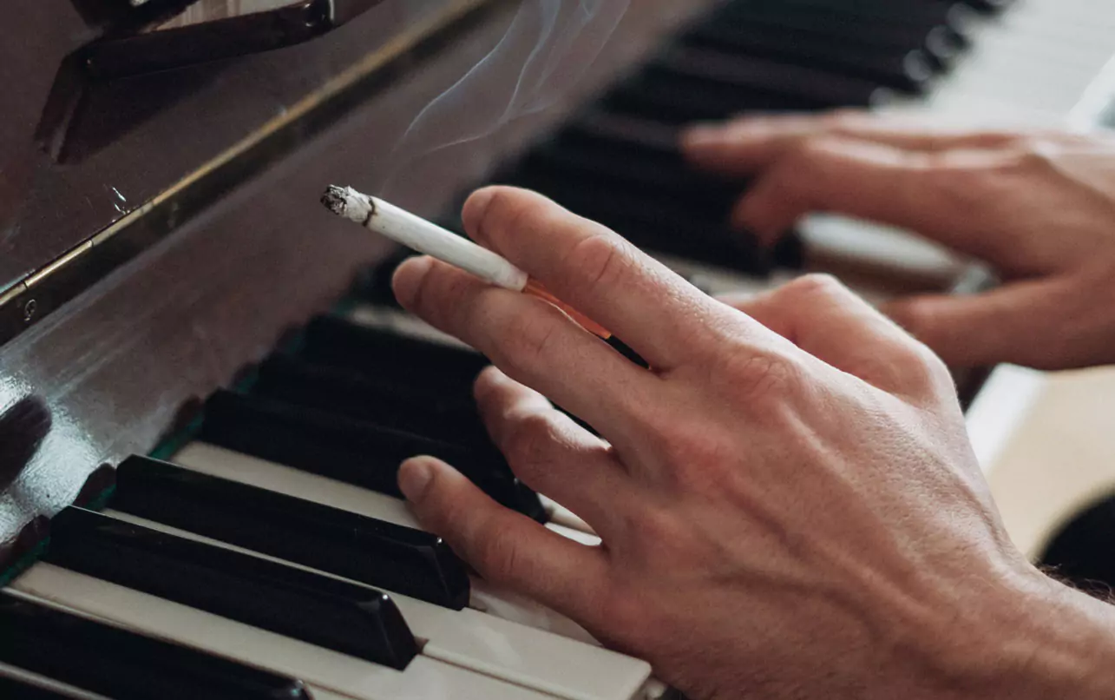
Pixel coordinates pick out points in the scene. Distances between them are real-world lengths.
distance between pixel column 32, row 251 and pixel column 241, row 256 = 7.2 cm
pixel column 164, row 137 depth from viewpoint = 40.6 cm
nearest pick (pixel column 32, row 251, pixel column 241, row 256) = pixel column 32, row 251
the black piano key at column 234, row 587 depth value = 38.9 cm
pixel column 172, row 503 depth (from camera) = 40.9 cm
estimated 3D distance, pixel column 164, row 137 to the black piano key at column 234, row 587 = 10.9 cm
